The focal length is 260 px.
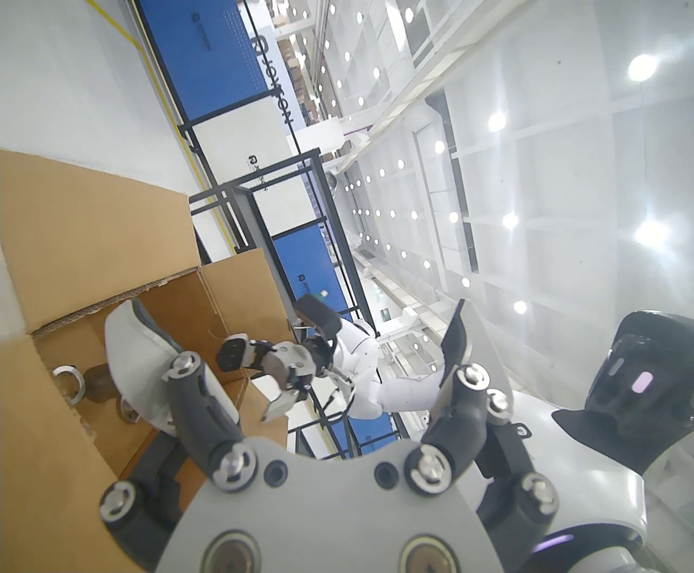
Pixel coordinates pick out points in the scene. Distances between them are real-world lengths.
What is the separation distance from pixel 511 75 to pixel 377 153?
389.9 cm

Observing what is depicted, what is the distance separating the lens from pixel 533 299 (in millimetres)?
4679

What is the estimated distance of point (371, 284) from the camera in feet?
26.674

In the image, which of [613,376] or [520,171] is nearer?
[613,376]

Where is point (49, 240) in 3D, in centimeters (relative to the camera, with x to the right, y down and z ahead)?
(-19.7, -3.5, 16.6)

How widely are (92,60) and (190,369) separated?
255.2 cm

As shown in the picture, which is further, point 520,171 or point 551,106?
point 520,171

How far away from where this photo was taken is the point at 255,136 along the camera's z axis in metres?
2.712

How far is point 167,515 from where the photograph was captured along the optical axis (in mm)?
66

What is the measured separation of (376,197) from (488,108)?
13.732 ft

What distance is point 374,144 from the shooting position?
7.192 meters

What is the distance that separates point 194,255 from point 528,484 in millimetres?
454

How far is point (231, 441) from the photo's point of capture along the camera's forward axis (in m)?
0.065

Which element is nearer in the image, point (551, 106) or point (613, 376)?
point (613, 376)

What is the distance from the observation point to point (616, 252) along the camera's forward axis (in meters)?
3.325

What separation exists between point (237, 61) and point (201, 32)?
45.1 cm

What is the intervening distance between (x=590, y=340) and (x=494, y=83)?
4434 mm

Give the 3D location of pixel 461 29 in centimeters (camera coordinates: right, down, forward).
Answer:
(178.7, -359.9, 327.6)

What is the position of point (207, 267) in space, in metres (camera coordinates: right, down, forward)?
(-0.220, -0.042, 0.456)

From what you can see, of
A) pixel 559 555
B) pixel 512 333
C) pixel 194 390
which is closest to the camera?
pixel 194 390

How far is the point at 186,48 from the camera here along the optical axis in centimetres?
243.4

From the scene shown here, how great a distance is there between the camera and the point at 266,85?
2.588 metres

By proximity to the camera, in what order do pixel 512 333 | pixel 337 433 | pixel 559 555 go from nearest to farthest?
1. pixel 559 555
2. pixel 337 433
3. pixel 512 333
